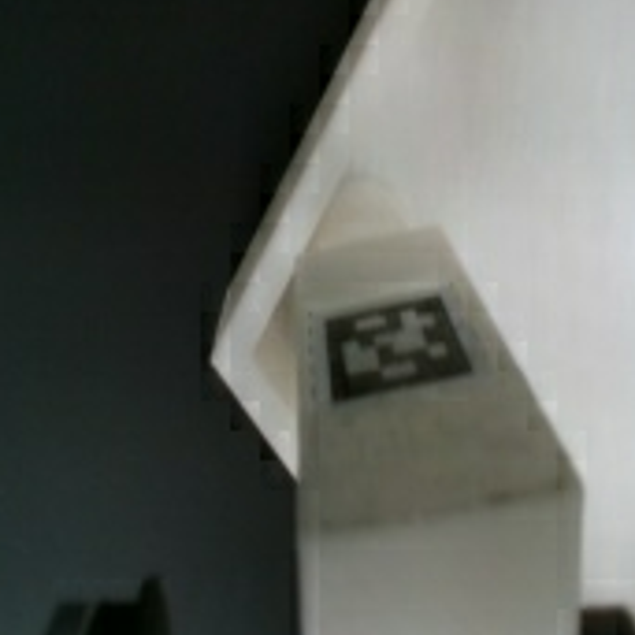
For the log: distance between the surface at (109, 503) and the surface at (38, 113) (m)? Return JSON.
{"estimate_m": 0.062}
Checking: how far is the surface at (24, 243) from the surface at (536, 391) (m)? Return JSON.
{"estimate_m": 0.139}
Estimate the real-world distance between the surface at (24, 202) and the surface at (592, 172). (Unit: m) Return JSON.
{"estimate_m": 0.146}
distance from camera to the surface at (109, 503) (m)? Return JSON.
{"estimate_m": 0.168}
